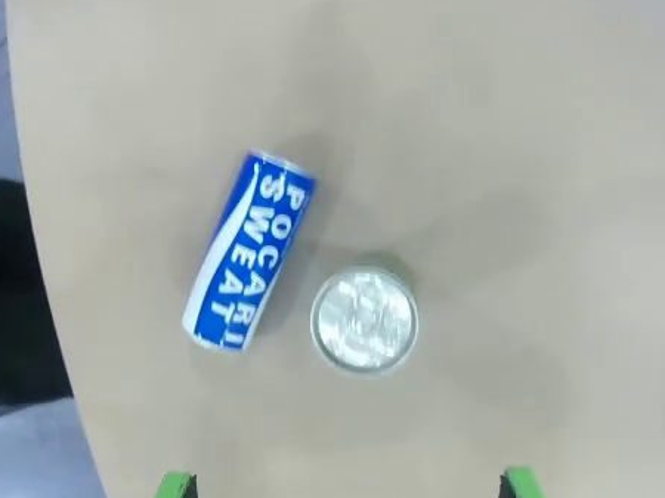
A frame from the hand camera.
The width across the silver-ended can at <364, 316> works out to 2 inches.
The blue can at <272, 191> measures 2 inches across.
For the blue can at <272, 191> versus the silver-ended can at <364, 316>, the deeper object is the blue can.
The span of the blue can at <272, 191> along its longest direction is 5 inches.
The segment joining the blue can at <272, 191> and the silver-ended can at <364, 316> has a length of 5 inches.
